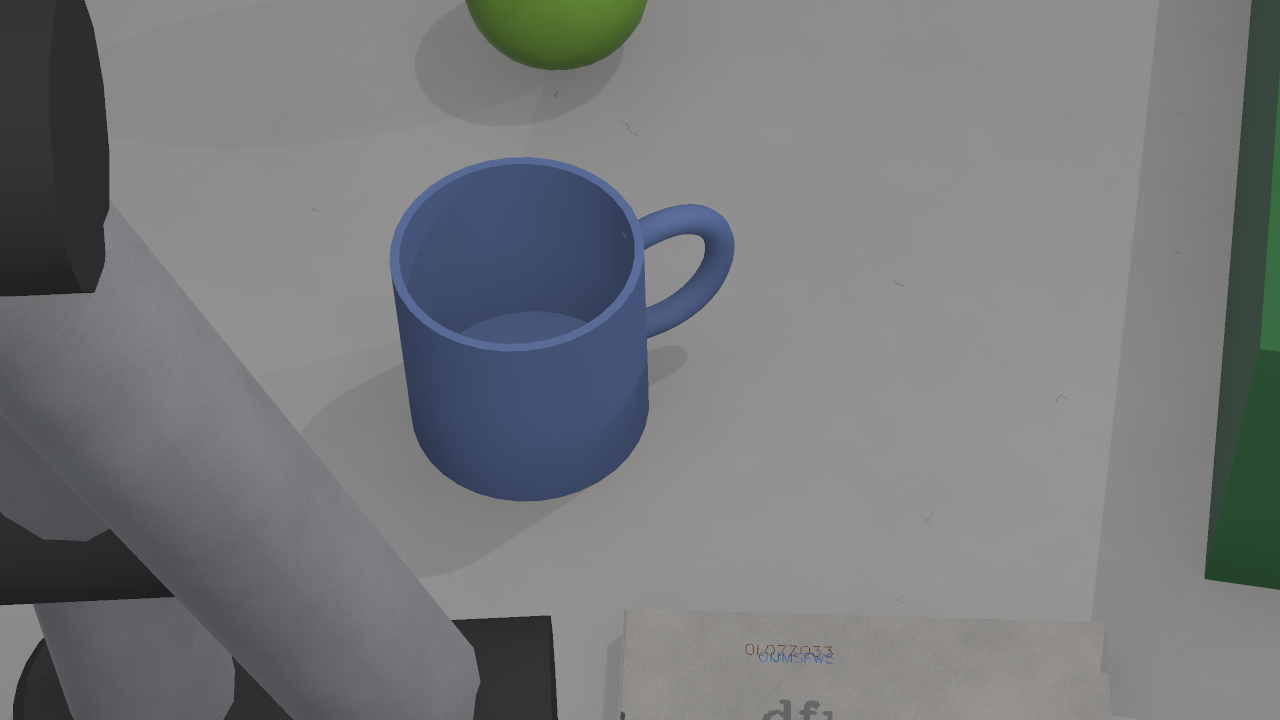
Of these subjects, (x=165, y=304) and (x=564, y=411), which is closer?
(x=165, y=304)

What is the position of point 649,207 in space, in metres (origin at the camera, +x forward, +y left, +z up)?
(1.020, -0.003, 0.055)

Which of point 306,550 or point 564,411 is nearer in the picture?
point 306,550

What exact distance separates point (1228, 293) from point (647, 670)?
10.09 inches

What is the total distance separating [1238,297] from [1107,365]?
0.06 m

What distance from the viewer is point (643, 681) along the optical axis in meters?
0.88

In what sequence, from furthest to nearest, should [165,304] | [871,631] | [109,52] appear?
1. [109,52]
2. [871,631]
3. [165,304]

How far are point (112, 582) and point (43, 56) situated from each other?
228 millimetres

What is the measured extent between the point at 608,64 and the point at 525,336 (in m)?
0.14

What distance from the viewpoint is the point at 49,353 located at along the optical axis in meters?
0.61

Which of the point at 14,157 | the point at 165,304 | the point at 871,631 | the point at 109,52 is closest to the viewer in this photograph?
the point at 14,157

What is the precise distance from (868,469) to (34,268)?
1.398 feet

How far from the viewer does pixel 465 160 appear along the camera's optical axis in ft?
3.40

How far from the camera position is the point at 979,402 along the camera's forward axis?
963 mm

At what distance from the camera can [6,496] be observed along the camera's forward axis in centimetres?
71.9

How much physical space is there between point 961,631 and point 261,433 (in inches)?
11.67

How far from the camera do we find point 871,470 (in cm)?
94.6

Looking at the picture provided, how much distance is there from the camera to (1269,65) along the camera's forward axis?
938 millimetres

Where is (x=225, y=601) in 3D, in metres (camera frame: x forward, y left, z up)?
(0.697, 0.102, -0.059)

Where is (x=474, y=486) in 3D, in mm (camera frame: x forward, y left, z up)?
(941, 55, -42)

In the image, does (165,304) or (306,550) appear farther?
(306,550)

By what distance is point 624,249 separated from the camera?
0.93m

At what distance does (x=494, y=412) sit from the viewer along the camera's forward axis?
90.4 centimetres
